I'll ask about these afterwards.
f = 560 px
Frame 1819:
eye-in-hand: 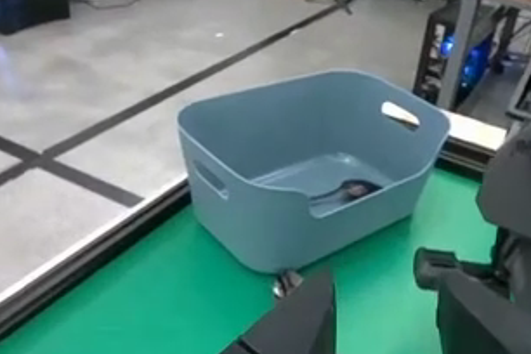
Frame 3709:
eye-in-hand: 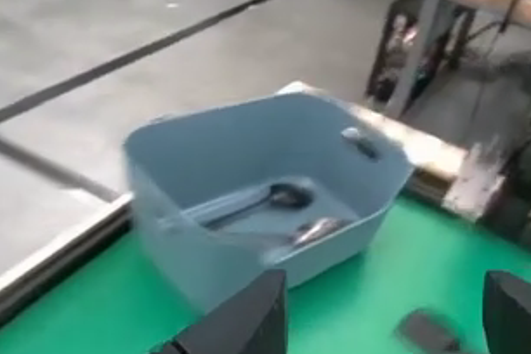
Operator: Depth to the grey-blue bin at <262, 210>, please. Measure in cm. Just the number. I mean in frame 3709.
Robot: 65.2
